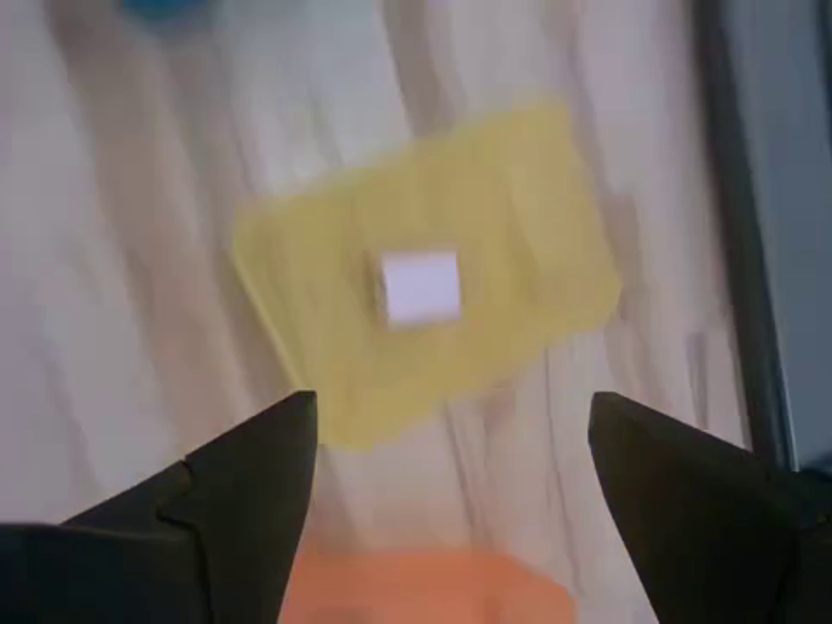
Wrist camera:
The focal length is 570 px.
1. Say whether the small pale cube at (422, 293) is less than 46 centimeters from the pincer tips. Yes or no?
yes
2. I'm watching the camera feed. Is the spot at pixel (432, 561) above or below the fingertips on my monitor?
below
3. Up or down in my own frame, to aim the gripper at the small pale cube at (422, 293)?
down
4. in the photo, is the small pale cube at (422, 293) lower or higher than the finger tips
higher
